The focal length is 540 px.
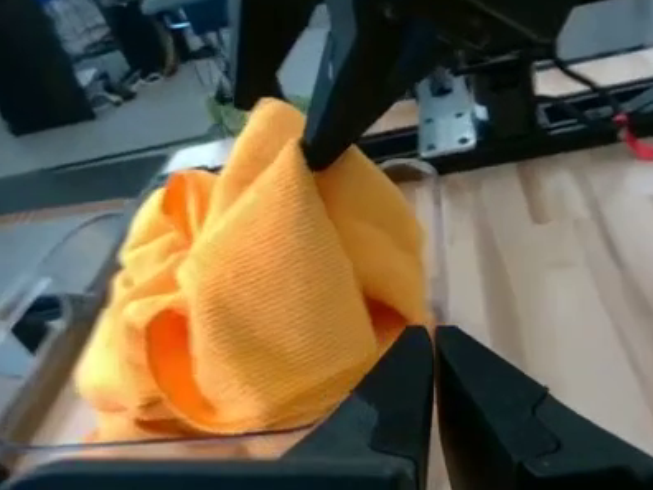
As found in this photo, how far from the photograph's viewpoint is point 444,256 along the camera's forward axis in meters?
0.396

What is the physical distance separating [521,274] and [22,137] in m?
4.289

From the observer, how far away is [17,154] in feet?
12.105

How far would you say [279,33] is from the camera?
0.245 meters

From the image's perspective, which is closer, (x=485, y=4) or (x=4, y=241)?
(x=485, y=4)

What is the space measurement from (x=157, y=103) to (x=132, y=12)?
0.692m

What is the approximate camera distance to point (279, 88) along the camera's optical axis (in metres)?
0.255

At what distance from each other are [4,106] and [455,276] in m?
4.191

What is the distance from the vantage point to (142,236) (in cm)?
30.8

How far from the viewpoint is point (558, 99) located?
0.474 meters

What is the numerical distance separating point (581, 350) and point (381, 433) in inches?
10.87

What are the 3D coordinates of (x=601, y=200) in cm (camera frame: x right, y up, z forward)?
(21.2, 3.5, 39.2)

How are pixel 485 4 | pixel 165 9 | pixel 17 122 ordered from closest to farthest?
pixel 485 4
pixel 165 9
pixel 17 122

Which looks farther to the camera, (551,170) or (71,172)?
(71,172)

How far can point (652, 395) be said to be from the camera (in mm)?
261

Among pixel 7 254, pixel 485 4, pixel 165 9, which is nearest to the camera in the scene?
pixel 485 4

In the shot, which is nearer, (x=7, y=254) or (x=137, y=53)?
(x=7, y=254)

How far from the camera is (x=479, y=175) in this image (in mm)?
465

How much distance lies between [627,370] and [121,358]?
25.6cm

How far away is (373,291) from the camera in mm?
203

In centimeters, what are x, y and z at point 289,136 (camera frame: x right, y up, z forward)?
(-1.3, 4.1, 20.8)

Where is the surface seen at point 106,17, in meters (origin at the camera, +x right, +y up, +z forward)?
(-1.522, 1.589, 3.919)

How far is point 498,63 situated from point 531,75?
0.106ft
